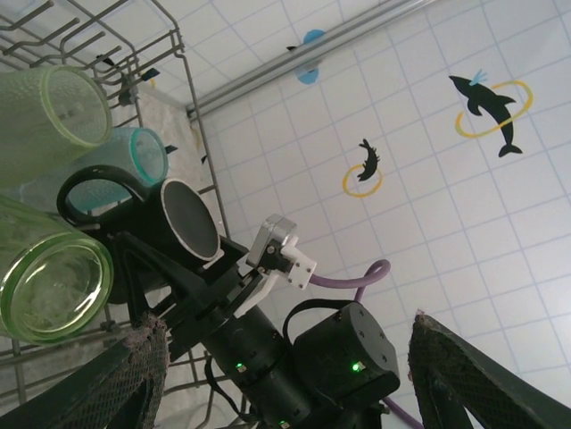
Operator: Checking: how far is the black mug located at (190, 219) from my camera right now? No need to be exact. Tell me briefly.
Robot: Around 29 centimetres.
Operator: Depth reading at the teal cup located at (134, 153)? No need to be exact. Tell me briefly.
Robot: That's 30 centimetres.
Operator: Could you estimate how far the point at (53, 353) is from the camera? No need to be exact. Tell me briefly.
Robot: Maybe 31 centimetres.
